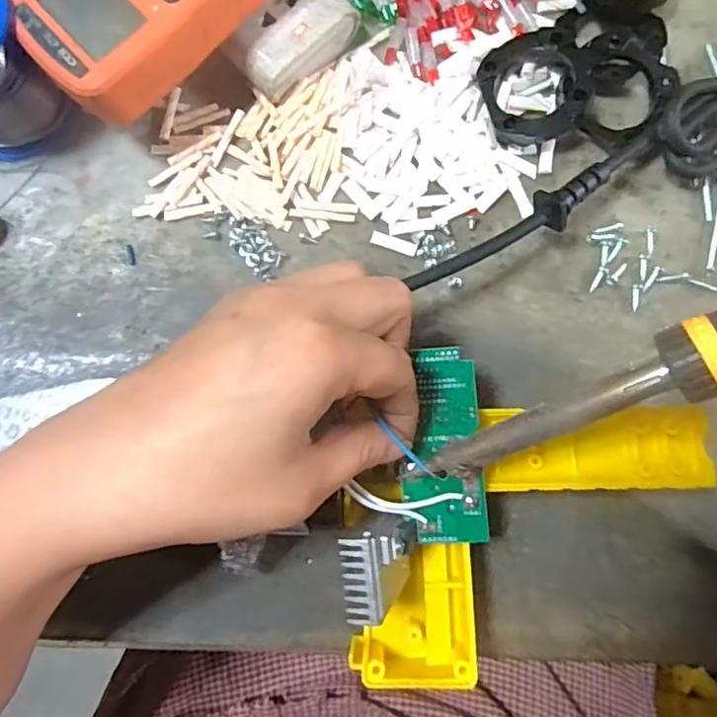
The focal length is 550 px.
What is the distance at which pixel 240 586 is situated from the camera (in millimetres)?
252

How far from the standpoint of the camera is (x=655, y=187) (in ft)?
0.91

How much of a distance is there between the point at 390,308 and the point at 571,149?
0.523 feet

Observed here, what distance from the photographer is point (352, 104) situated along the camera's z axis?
0.905ft

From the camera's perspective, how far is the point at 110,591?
9.84 inches

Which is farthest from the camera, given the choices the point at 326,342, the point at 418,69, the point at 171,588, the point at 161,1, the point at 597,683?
the point at 597,683

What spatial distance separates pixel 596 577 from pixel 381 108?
245 millimetres

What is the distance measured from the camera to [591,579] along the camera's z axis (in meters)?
0.26

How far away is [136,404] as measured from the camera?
0.540 feet

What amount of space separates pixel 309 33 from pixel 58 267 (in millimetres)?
170

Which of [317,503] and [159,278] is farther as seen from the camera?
[159,278]

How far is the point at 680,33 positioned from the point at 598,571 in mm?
284

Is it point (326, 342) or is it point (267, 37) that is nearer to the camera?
point (326, 342)

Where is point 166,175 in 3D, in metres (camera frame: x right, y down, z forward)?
(-0.098, -0.095, 0.272)

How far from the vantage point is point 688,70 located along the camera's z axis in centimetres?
28.7

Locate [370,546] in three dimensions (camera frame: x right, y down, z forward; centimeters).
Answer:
(0.4, 6.6, 20.5)

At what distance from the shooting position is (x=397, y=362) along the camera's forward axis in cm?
18.8

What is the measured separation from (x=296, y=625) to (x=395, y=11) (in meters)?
0.30

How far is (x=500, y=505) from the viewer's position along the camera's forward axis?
25.4 cm

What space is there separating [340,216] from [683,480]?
19.0cm

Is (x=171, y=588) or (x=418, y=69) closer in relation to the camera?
(x=171, y=588)

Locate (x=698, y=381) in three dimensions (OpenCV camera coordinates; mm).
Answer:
(102, 6, 168)

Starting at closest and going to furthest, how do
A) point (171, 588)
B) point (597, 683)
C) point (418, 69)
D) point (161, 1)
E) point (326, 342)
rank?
point (326, 342)
point (161, 1)
point (171, 588)
point (418, 69)
point (597, 683)
